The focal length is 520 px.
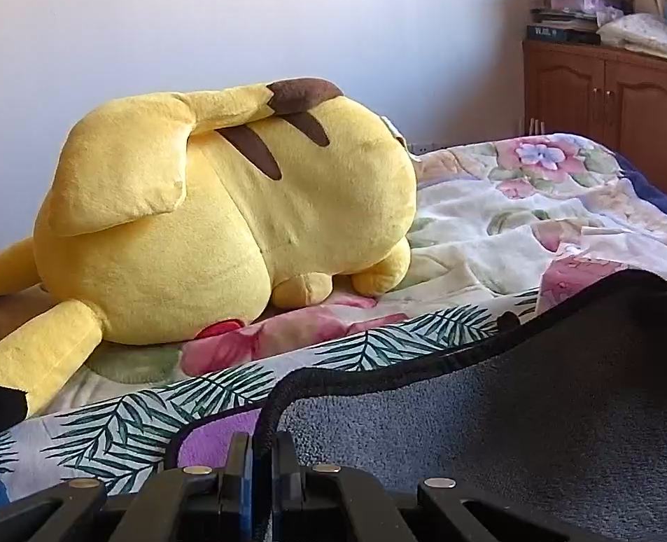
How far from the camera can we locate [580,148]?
910 mm

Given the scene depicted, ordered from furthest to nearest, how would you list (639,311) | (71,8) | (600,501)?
(71,8)
(639,311)
(600,501)

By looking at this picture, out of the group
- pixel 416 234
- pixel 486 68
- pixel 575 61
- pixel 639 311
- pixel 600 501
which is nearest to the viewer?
pixel 600 501

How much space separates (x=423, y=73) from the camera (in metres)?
1.571

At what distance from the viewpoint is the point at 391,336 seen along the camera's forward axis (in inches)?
16.28

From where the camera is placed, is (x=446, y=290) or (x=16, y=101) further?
(x=16, y=101)

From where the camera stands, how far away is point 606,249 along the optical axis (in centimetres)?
39.8

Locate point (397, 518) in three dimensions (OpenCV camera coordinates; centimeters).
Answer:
(1.2, 4.1, 7.9)

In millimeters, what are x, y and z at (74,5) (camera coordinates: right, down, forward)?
(-642, -717, 1114)

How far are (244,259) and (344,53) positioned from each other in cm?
119.8

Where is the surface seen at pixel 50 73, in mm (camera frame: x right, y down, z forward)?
(-722, -544, 1158)

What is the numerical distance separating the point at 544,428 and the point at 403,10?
60.44 inches

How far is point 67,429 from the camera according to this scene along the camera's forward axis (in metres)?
0.319

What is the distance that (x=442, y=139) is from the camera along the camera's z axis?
1.688 meters

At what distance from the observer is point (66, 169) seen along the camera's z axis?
366mm

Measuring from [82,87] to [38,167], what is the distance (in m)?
0.250

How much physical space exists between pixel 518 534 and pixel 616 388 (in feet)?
0.578

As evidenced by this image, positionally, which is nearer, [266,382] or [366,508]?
[366,508]

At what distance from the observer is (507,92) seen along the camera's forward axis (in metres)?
1.703

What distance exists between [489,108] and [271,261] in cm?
148.4

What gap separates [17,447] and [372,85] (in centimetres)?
145.6

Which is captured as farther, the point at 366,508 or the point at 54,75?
the point at 54,75

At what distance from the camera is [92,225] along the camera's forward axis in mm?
366
